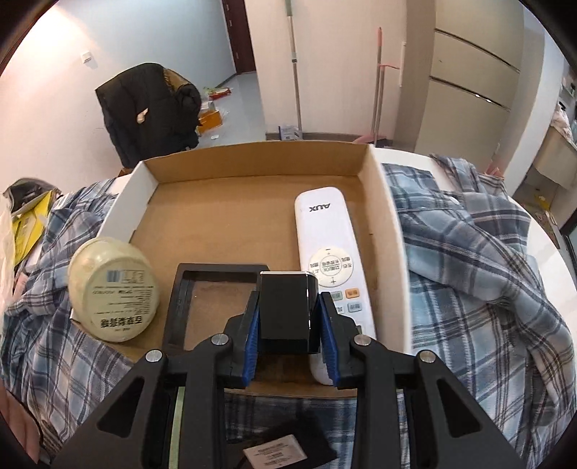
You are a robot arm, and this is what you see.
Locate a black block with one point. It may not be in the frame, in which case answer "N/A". (287, 310)
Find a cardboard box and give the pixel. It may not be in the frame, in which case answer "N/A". (252, 159)
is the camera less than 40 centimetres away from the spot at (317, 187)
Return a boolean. true
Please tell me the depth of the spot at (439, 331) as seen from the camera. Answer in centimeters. 12.5
